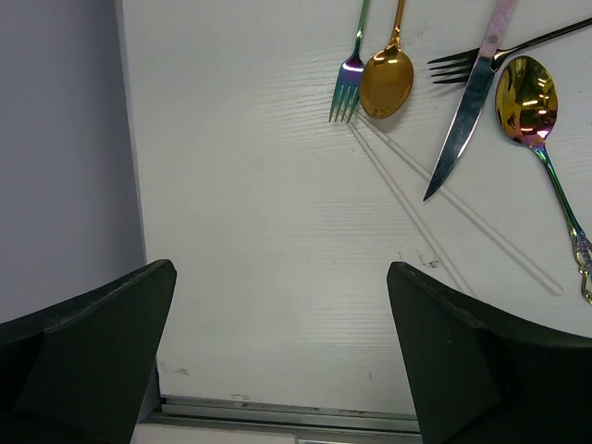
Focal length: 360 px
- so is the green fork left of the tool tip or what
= No
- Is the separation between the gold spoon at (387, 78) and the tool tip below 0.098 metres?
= No
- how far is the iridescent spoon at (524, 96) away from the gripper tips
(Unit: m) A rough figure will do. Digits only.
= 0.23
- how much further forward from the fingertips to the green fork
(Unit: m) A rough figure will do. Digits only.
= 0.21
